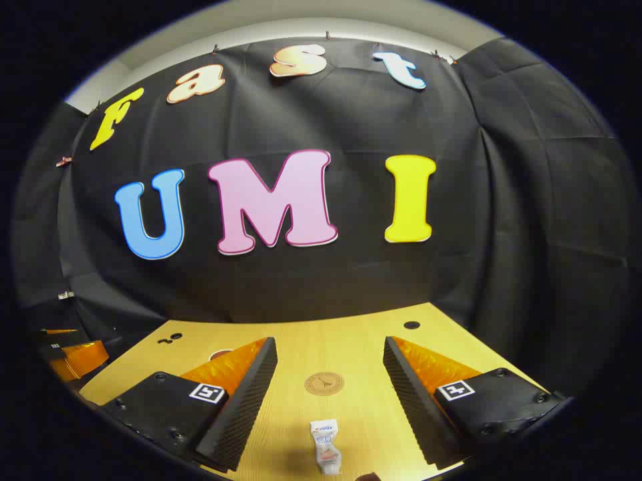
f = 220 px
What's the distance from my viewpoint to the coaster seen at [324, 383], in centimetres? Approx. 39.4 cm.
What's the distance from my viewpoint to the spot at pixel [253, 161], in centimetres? Approx. 56.3 cm.
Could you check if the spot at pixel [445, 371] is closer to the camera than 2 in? No.
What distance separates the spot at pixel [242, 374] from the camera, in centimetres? Approx. 8.7 cm.
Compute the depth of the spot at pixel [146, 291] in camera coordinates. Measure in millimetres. Approx. 633 mm.
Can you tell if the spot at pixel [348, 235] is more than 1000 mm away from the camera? No.
